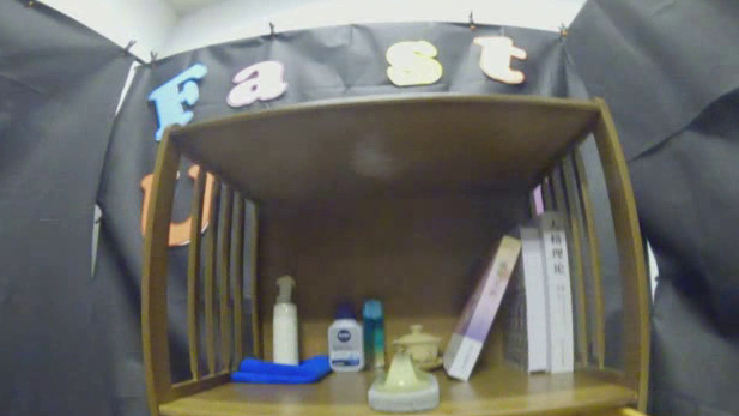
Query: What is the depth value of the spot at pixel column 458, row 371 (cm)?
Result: 47.9 centimetres.
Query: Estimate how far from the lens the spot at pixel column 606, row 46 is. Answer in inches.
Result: 38.7 inches.
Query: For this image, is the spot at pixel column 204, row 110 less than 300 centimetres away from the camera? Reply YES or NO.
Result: YES.
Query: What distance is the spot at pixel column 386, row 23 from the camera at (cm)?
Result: 140.3 centimetres.
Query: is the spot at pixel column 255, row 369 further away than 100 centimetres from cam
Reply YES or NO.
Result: NO.
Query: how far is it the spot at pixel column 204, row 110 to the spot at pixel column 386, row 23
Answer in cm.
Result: 79.4 centimetres.
